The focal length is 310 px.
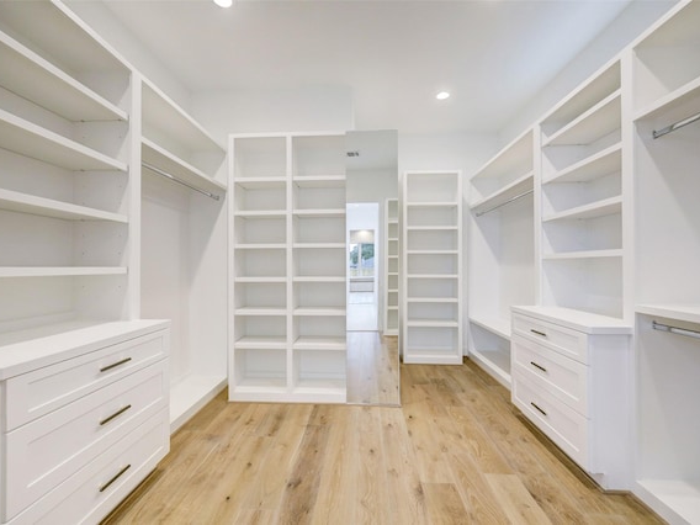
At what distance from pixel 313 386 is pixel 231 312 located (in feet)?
3.20

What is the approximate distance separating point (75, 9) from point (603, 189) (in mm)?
3610

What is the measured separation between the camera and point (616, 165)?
2.02 metres

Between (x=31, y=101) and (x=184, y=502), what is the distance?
2109 mm

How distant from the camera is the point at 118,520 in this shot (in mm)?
1375

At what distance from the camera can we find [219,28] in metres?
2.22

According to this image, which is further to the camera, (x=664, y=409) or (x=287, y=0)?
(x=287, y=0)

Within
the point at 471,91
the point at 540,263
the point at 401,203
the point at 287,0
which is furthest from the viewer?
the point at 401,203

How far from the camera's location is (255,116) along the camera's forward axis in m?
3.03

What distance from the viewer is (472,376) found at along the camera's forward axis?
329cm

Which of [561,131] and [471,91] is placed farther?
[471,91]

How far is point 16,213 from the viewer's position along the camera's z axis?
1.42 m

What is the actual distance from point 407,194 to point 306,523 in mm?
3323

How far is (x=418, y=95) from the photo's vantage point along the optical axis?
3.14 meters

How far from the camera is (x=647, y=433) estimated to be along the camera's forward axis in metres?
1.59

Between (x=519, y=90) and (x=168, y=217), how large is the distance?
3.52 metres

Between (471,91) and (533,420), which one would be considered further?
(471,91)

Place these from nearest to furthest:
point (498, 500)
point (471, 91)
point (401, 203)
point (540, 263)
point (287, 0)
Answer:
1. point (498, 500)
2. point (287, 0)
3. point (540, 263)
4. point (471, 91)
5. point (401, 203)

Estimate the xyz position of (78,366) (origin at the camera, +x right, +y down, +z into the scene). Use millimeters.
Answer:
(-1074, 411, 1184)

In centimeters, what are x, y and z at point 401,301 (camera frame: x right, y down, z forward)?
(58, 45, 362)

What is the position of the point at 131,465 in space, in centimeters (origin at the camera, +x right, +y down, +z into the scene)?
(-106, 98, 146)

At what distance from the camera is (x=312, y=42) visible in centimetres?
238

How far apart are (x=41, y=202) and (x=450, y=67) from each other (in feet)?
9.74
